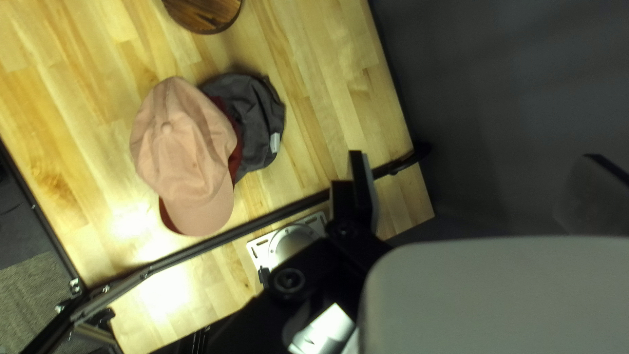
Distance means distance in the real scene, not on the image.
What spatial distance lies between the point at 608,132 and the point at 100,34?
2.598 feet

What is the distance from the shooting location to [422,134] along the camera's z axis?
2.419 feet

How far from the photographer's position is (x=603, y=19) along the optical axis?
0.372m

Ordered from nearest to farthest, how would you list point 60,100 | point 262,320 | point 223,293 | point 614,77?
point 262,320 < point 614,77 < point 60,100 < point 223,293

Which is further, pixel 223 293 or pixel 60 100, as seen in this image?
pixel 223 293

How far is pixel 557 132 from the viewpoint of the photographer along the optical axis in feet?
1.542

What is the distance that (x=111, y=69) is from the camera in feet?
2.064

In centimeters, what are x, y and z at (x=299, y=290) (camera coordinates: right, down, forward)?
(-0.4, 2.9, 9.0)

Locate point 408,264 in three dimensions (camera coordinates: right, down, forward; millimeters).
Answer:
(20, 18, 73)

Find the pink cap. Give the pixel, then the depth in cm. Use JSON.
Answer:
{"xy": [182, 152], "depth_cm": 53.1}

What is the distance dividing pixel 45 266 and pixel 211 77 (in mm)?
1081

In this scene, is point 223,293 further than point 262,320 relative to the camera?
Yes

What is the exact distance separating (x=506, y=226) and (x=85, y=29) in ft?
2.741

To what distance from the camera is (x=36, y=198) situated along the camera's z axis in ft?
1.965

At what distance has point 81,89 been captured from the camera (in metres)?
0.616

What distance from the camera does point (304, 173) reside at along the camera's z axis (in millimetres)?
736

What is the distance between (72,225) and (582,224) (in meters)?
0.727

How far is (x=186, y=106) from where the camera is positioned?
20.36 inches
